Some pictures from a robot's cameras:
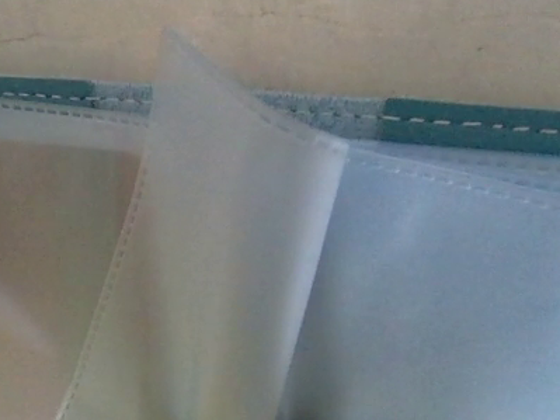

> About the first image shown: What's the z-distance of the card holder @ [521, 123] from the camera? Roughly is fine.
I'd say 8 centimetres.
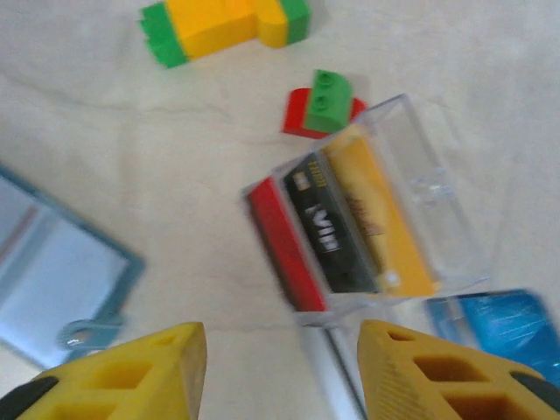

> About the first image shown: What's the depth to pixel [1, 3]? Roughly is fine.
Roughly 9 centimetres from the viewpoint.
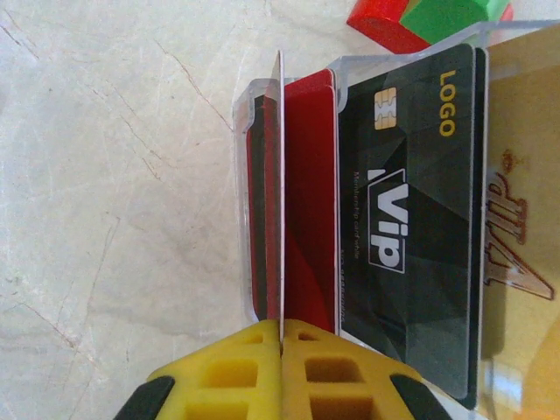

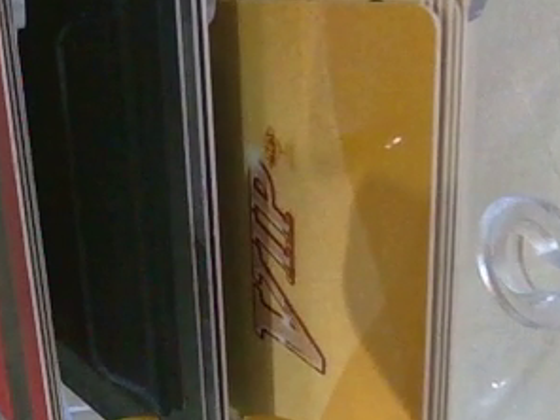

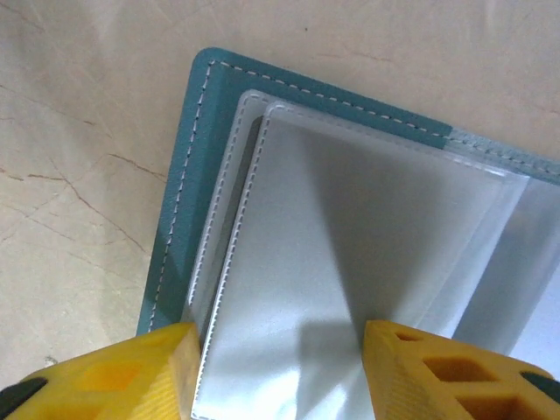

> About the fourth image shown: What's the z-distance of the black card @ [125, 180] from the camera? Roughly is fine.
Estimated at 11 centimetres.
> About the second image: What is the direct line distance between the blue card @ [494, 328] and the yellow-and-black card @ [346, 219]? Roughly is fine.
The distance is about 9 centimetres.
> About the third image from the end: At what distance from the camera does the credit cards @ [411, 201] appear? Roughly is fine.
Close to 9 centimetres.
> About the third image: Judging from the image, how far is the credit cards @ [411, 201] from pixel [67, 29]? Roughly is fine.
I get 14 centimetres.
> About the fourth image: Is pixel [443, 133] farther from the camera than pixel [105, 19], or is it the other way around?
Pixel [105, 19] is further away.
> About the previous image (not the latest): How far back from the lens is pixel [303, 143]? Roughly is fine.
Around 9 centimetres.
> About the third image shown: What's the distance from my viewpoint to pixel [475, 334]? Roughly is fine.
The depth is 8 centimetres.
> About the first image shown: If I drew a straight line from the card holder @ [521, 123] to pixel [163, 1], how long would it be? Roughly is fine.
roughly 5 centimetres
